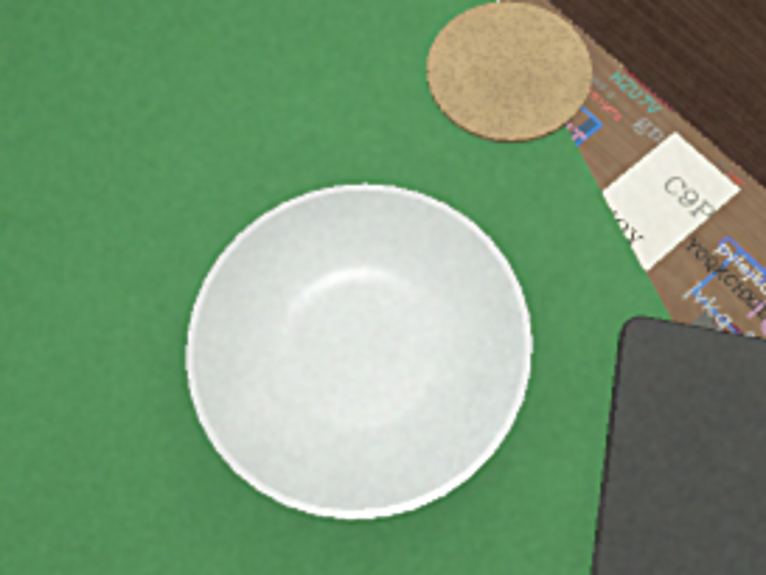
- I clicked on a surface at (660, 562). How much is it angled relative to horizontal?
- Approximately 0 deg
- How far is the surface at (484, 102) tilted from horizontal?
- Approximately 0 deg
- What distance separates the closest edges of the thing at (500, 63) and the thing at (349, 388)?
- Approximately 61 mm
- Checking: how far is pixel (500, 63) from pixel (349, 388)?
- Approximately 193 mm
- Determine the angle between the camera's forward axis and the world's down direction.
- Approximately 21 deg
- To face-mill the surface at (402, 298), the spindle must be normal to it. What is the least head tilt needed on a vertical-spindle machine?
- Approximately 1 deg
